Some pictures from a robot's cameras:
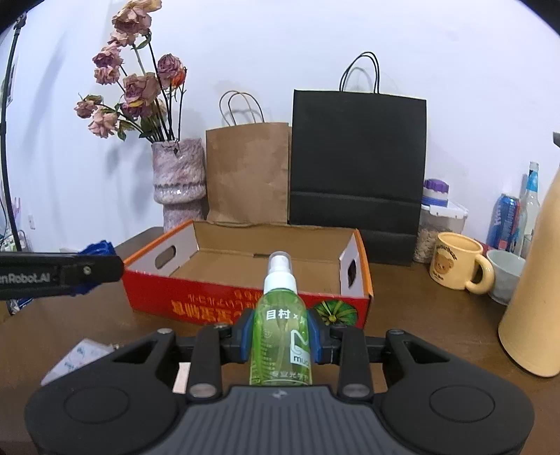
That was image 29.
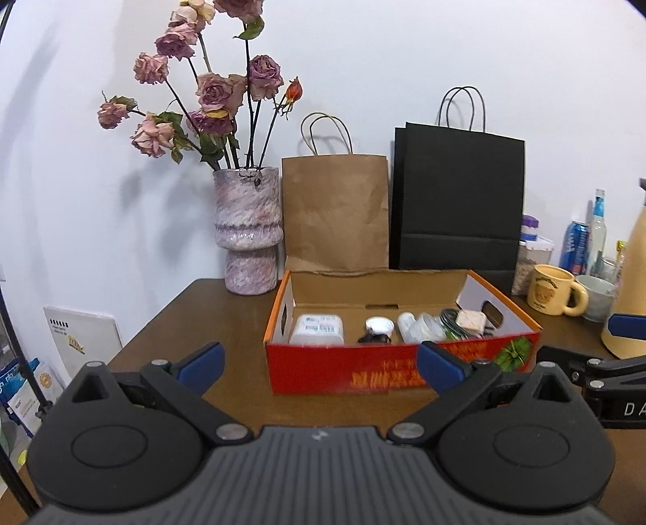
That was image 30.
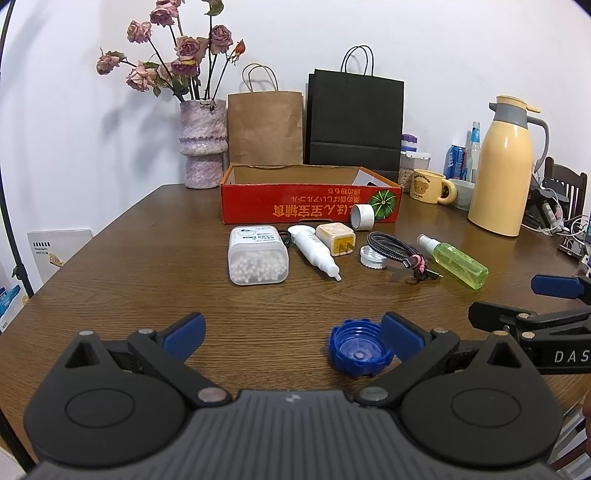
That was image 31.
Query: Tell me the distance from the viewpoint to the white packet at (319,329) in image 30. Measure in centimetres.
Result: 37.0 centimetres or so.
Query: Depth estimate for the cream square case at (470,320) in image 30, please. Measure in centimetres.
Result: That's 39.5 centimetres.
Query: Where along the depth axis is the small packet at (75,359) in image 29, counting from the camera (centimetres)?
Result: About 18.6 centimetres.
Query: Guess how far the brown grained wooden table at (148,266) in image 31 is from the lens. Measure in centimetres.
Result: It's roughly 33.4 centimetres from the lens.
